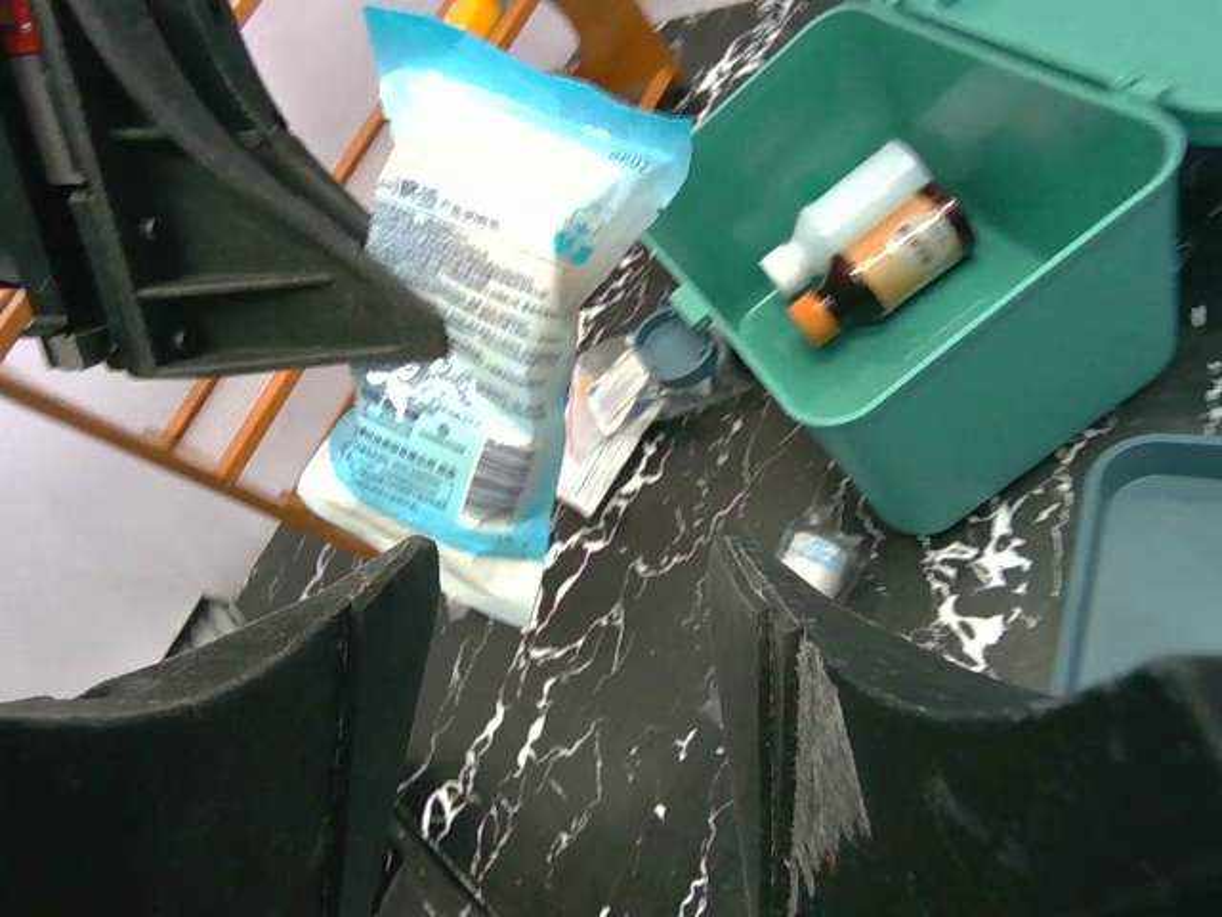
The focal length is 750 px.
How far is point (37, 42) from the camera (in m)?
0.172
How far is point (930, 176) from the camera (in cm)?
42.2
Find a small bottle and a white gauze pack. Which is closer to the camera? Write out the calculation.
Small bottle: pixel (927, 237), depth ~ 38.7 cm
White gauze pack: pixel (524, 180), depth ~ 19.1 cm
Depths: 19.1 < 38.7
Answer: white gauze pack
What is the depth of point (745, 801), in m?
0.116
